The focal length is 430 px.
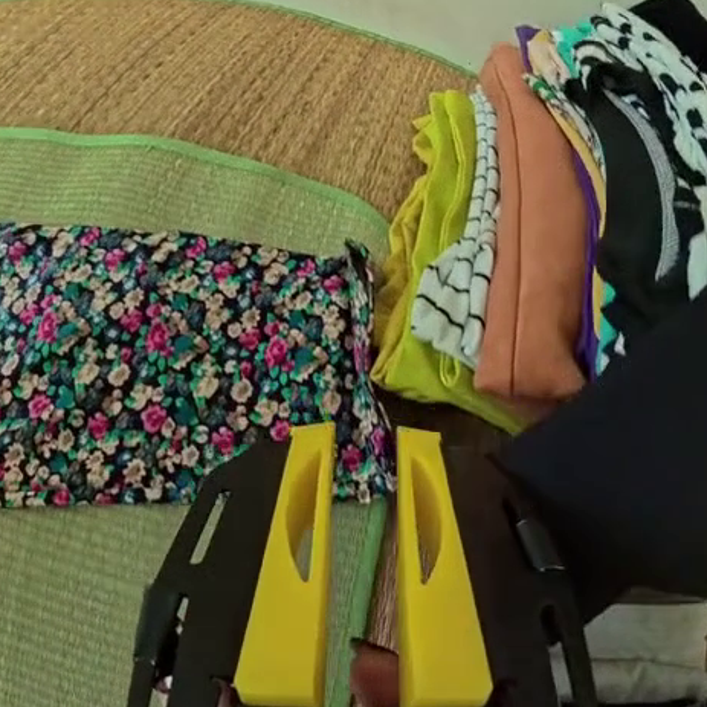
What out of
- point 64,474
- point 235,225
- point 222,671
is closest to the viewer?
point 222,671

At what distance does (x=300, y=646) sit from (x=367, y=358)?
0.664ft

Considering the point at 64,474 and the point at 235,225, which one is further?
the point at 235,225

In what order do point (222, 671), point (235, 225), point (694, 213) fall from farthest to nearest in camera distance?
point (235, 225)
point (694, 213)
point (222, 671)

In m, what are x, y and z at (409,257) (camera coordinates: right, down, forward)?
(0.037, -0.065, 0.286)

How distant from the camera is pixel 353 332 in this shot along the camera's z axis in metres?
0.273

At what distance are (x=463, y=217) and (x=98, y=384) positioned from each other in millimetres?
245

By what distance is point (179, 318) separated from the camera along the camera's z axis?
0.828 ft

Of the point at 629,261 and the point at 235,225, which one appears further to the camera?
the point at 235,225

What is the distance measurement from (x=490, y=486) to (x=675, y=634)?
284 millimetres

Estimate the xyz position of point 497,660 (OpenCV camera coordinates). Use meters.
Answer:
(0.023, 0.048, 0.055)

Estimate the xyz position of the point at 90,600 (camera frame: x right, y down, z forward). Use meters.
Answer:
(-0.150, 0.129, 0.187)

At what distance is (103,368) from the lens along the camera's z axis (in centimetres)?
23.1

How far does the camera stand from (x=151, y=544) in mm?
209

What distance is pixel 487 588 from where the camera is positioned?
68 millimetres

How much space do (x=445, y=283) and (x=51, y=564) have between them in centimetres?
27.3

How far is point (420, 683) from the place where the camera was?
5.2 centimetres

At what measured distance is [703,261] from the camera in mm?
126

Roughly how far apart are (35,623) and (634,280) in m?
0.336

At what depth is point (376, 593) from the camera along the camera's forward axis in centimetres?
22.7

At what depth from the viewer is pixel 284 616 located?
6.3 centimetres

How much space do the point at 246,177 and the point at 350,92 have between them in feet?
0.491
